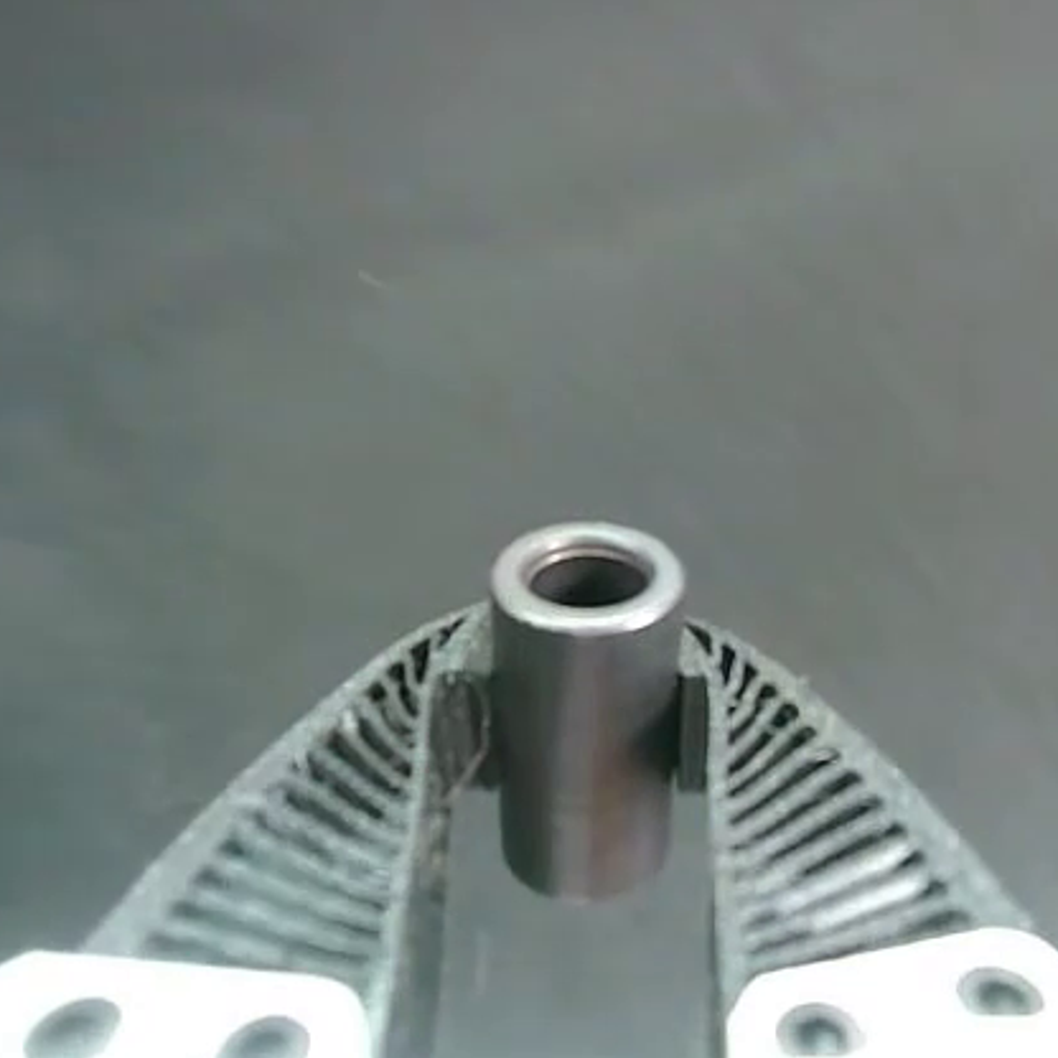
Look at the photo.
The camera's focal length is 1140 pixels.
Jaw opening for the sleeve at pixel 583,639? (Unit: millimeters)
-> 19 mm.
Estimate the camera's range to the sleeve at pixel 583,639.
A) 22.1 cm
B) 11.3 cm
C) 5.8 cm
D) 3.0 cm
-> B
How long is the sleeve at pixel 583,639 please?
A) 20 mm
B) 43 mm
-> B
